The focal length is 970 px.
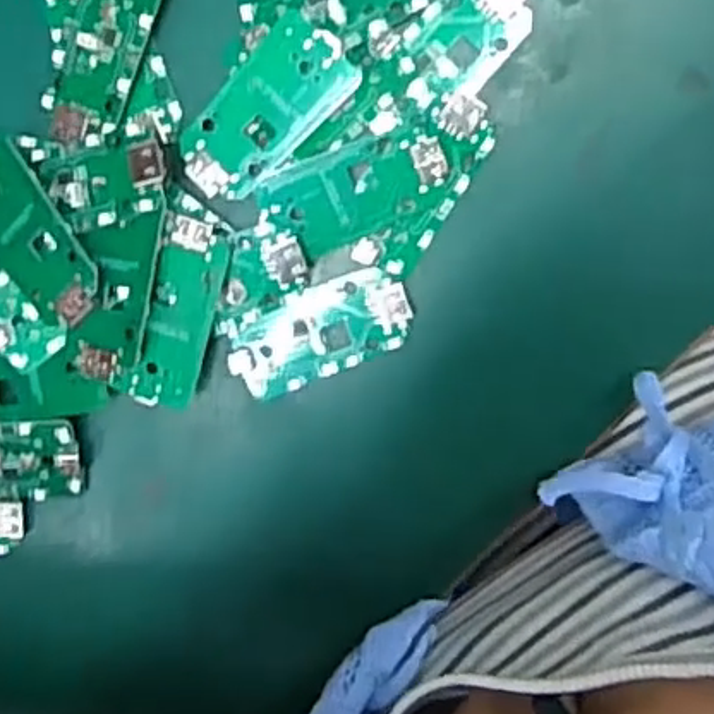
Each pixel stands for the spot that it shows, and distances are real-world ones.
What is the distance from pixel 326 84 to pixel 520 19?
6.6 cm

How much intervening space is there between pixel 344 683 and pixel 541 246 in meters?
0.15

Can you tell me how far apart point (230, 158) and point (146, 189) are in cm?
3.0

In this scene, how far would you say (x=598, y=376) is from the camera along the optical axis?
337 millimetres

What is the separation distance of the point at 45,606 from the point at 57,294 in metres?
0.12

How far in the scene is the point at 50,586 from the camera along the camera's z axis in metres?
0.36

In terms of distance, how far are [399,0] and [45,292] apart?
0.15 meters

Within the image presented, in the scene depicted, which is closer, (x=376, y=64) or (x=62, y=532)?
(x=376, y=64)

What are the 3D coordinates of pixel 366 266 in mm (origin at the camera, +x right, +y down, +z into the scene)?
(3, -30, 324)

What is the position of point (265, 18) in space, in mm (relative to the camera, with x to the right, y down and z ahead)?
(-30, -110, 306)

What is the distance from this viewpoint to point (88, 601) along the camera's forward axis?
0.36 m

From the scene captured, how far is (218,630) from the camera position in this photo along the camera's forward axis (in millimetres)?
354

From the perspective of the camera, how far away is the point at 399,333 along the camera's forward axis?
1.083ft

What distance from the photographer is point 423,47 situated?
0.31 meters

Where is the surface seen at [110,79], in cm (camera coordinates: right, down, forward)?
(-8.1, -9.1, 31.1)

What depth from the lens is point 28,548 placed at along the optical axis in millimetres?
355

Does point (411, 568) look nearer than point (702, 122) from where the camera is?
No

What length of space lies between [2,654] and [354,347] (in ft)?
0.58

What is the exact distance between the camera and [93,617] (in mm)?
360

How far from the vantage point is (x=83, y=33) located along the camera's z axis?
31.0 centimetres
